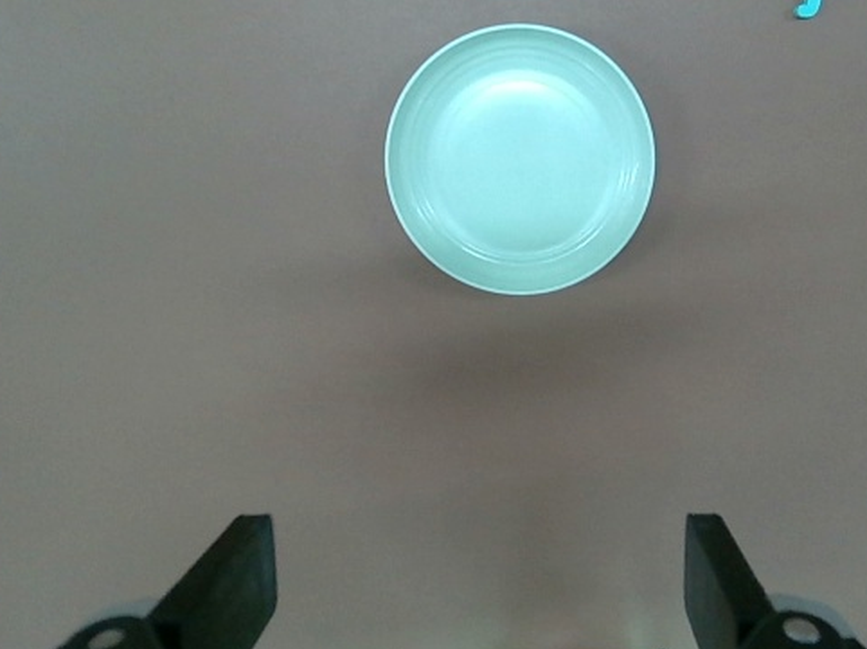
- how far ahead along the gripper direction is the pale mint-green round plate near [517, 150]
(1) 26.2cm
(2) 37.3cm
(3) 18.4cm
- (2)
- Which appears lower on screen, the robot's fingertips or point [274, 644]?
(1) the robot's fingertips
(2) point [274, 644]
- (2)
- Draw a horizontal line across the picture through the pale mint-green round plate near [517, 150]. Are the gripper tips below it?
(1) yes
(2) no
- (1)
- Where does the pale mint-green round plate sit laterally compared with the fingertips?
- Right by 0.3cm.
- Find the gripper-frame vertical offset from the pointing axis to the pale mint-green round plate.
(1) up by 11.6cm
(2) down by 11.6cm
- (1)
